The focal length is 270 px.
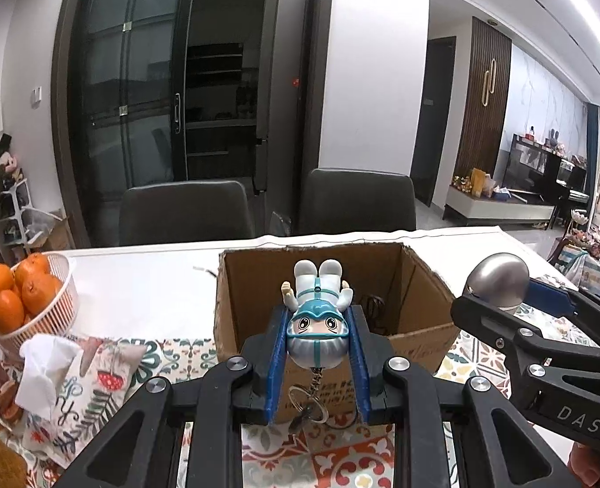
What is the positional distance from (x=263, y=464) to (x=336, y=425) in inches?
3.77

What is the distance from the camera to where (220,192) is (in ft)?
2.133

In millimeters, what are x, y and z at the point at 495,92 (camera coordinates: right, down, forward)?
(2021, -1613, 1970)

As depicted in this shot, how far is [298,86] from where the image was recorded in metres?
1.343

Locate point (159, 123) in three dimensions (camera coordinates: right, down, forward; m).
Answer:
(-0.757, -0.637, 1.206)

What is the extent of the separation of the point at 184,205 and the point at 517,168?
11.505 ft

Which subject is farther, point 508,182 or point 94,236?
point 508,182

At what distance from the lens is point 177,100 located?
115.7 cm

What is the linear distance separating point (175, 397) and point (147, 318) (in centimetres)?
39.6

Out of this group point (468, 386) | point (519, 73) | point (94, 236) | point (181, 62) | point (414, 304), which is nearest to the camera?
point (468, 386)

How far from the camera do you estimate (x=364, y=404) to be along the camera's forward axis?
6.6cm

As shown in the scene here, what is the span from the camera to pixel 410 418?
0.052m

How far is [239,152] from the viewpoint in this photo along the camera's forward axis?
3.049 metres

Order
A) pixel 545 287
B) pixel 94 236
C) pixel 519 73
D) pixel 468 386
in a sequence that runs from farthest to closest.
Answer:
pixel 519 73
pixel 94 236
pixel 545 287
pixel 468 386

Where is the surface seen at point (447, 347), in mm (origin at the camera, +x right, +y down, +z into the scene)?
(147, 105, 231)

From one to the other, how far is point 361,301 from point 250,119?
3.061m

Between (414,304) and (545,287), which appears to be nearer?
(545,287)

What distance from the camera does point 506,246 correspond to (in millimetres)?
657

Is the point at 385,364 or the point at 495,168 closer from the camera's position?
the point at 385,364

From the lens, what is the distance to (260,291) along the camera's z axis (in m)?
0.332

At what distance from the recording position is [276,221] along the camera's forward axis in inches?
69.02

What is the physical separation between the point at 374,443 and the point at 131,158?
161.7cm
